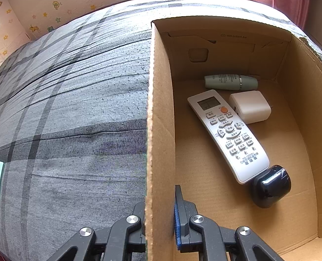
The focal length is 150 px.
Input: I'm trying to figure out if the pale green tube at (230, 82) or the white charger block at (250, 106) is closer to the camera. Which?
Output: The white charger block is closest.
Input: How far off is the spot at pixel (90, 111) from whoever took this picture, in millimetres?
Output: Close to 244 mm.
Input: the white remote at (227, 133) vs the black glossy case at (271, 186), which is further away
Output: The white remote is the farther one.
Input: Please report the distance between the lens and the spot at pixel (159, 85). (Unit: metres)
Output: Around 0.105 m.
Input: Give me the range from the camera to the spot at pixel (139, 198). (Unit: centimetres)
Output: I'd estimate 16.0 cm.
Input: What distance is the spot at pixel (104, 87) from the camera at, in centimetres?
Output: Close to 27.1 cm.
